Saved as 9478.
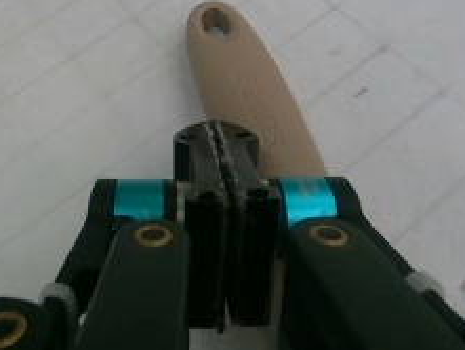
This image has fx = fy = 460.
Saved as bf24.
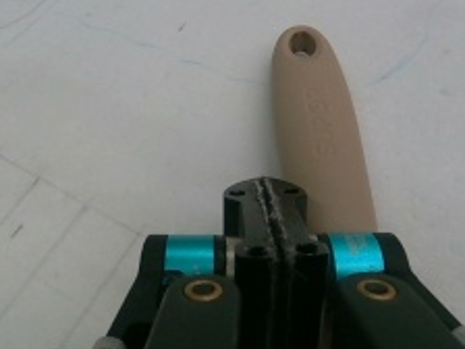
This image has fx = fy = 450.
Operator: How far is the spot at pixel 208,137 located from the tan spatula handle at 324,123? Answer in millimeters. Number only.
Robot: 41
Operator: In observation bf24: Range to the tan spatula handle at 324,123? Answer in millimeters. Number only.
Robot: 108
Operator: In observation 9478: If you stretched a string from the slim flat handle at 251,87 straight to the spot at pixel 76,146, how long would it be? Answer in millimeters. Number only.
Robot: 53
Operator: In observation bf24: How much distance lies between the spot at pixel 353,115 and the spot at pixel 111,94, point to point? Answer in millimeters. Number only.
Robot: 78
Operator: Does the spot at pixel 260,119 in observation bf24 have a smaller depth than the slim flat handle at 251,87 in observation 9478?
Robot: no
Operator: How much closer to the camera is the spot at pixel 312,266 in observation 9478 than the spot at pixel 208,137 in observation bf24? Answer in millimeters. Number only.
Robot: 71
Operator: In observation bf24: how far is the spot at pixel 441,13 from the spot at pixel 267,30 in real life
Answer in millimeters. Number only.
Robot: 57
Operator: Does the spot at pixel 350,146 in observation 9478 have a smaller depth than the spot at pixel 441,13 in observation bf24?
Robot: yes
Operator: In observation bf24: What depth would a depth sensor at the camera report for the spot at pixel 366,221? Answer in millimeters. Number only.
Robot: 96
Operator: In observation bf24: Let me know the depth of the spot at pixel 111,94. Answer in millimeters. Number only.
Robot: 150
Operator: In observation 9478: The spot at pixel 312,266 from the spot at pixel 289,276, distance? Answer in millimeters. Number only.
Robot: 8
